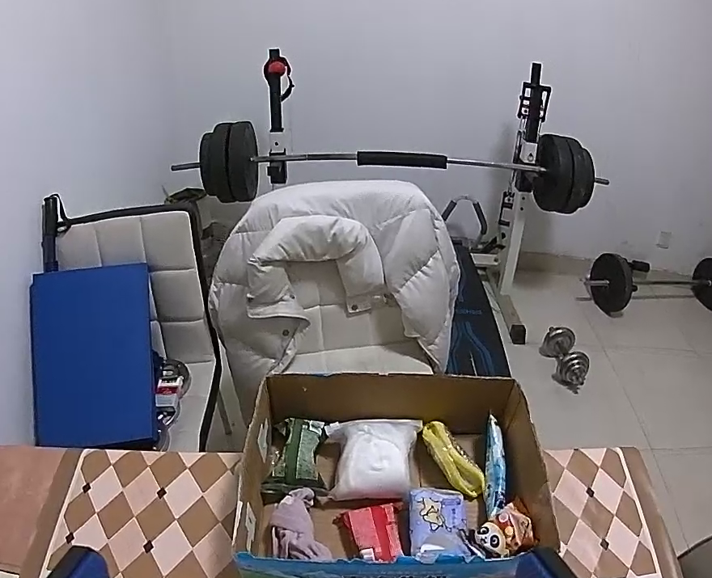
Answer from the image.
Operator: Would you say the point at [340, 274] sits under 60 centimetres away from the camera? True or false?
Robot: false
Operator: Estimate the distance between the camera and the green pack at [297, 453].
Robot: approx. 57.7 centimetres
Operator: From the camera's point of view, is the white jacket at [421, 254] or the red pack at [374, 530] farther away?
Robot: the white jacket
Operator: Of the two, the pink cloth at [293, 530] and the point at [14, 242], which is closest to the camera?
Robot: the pink cloth at [293, 530]
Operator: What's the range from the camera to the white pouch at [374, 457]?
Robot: approx. 57.4 centimetres
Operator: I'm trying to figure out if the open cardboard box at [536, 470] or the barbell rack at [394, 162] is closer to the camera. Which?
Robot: the open cardboard box
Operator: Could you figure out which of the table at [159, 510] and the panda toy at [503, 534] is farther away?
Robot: the table
